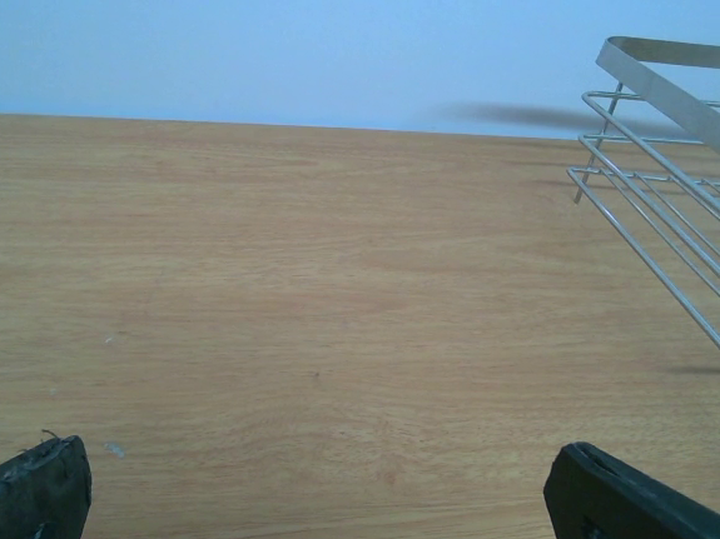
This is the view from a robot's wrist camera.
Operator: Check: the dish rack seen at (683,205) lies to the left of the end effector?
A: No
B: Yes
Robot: A
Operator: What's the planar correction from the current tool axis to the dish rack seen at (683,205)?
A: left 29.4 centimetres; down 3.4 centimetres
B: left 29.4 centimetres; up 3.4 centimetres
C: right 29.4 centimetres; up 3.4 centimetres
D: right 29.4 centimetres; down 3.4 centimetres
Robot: D
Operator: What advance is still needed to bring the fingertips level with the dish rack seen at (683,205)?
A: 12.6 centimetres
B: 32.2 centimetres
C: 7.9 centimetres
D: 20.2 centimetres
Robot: B
